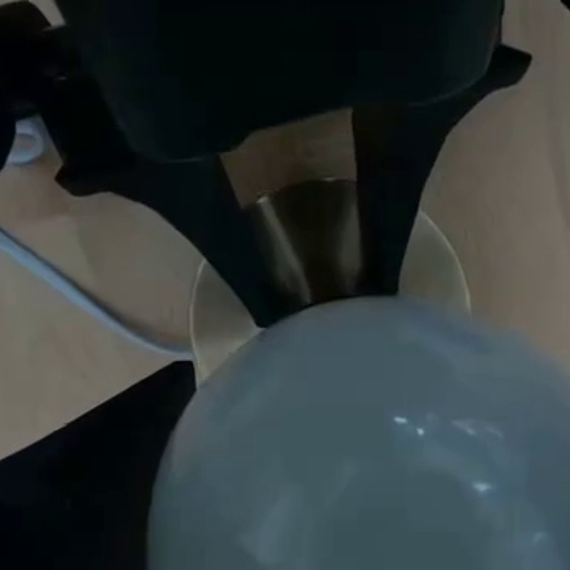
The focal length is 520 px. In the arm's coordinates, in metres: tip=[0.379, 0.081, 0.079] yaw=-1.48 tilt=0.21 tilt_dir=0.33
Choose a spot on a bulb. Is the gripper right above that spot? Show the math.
Bulb: pixel (401, 436)
Going straight down, the gripper lands at: (334, 376)
Offset right in the picture ≈ 0.006 m
Offset up in the picture ≈ 0.009 m (measured in the arm's xy plane; from this camera angle, the point appears below the landing spot)
Picture right, in the arm's axes = (cos(yaw), sin(yaw)) = (cos(-1.48), sin(-1.48)) = (0.091, -0.996)
Picture up, in the arm's axes = (-sin(yaw), cos(yaw)) = (0.996, 0.091)
Move = offset right × picture right + offset up × picture up = 0.006 × (0.091, -0.996) + 0.009 × (0.996, 0.091) = (0.010, -0.005) m
Target = tip + move = (0.379, 0.081) + (0.010, -0.005) = (0.389, 0.076) m
Length of the move = √(0.010² + (-0.005)²) = 0.011 m
Lined up (within 0.02 m)? 0.011 < 0.02, so yes
